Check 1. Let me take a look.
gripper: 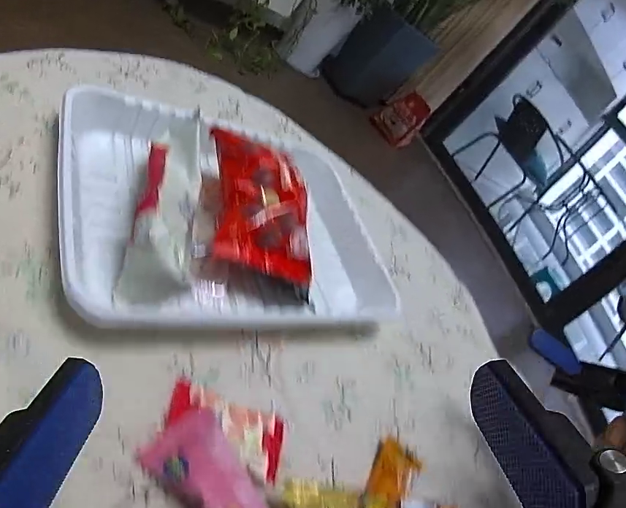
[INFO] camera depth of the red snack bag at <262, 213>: 35.4 cm
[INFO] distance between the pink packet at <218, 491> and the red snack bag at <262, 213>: 20.9 cm
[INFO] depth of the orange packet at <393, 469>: 33.8 cm
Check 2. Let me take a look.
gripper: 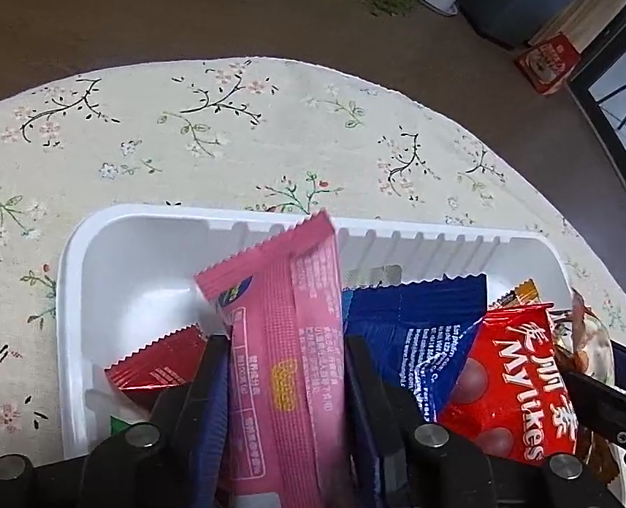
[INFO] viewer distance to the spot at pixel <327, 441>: 9.5 cm
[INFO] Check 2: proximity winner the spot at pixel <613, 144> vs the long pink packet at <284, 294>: the long pink packet at <284, 294>
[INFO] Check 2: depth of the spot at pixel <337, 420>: 9.7 cm
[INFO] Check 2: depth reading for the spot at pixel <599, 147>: 233.2 cm
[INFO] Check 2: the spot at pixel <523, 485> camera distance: 6.9 cm
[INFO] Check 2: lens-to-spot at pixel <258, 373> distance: 10.6 cm
